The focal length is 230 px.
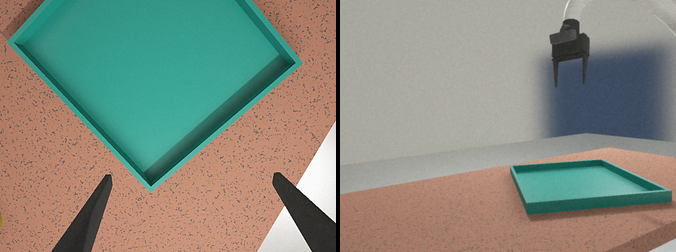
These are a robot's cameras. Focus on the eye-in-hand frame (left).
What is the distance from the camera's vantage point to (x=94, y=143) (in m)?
0.362

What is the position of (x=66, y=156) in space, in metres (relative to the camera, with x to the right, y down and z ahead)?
(-0.160, 0.048, 0.368)

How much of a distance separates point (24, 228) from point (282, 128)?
0.445 metres

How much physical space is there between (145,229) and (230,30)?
33.2 centimetres

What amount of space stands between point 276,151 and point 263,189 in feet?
0.208

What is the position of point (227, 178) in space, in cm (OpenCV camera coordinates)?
(9.2, 8.1, 36.0)

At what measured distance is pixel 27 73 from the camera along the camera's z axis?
1.150 feet

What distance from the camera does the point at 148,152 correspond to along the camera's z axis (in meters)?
0.357

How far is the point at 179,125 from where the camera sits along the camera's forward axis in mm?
348

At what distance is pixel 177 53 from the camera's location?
332mm

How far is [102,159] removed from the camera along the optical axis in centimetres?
36.6

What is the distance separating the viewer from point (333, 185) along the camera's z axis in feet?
3.351

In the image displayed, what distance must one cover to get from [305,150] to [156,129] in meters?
0.226

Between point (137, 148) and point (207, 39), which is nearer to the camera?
point (207, 39)

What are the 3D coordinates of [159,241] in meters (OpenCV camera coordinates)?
(-0.014, 0.191, 0.383)

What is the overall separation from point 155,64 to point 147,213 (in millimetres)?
234

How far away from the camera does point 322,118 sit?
1.111 feet

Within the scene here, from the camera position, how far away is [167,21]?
1.069 feet

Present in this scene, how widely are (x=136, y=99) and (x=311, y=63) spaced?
256mm
